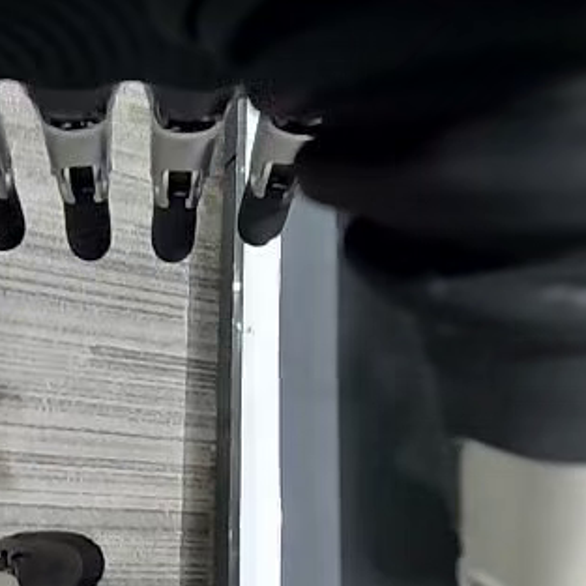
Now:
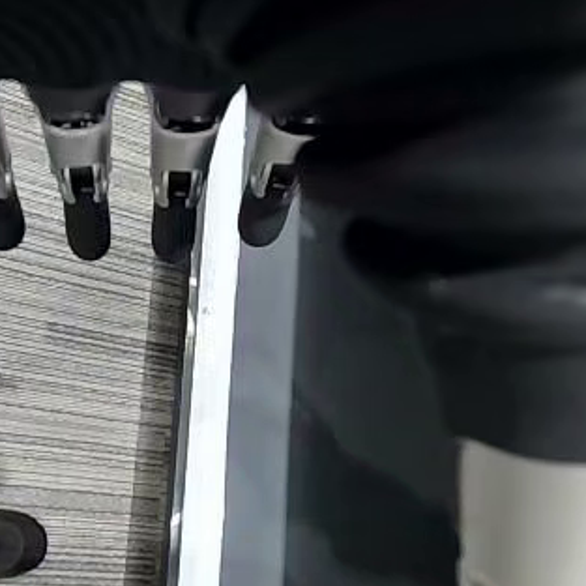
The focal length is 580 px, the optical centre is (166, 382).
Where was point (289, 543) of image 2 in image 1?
[345, 558]
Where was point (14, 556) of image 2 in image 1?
[73, 577]
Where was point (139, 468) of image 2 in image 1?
[187, 484]
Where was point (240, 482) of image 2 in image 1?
[295, 499]
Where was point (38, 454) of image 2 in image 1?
[89, 475]
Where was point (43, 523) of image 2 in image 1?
[99, 543]
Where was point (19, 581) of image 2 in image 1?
out of view
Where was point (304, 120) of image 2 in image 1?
on the gripper
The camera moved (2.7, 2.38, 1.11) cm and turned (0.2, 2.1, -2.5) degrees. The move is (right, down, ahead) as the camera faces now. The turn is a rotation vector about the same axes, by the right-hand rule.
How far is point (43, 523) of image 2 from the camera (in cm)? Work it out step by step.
Match in image 1: (99, 543)
Lens distortion: small
Corrected for the turn = (99, 543) rotated by (-0.2, -2.1, 2.5) degrees = (70, 542)
Parallax in x = 70 - 43 = 27 px
Pixels from centre = 70 - 166 = -96 px
Depth = (focal length × move right - pixels from centre × move ahead) / parallax = (580 × 2.7 - (-96) × 1.11) / 27 = (1566 - (-106.56)) / 27 = 1672.56 / 27 = 61.9 cm
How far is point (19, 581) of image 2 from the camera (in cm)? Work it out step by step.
Match in image 1: out of view, so can't triangulate
Depth by eye ≈ 60.2 cm
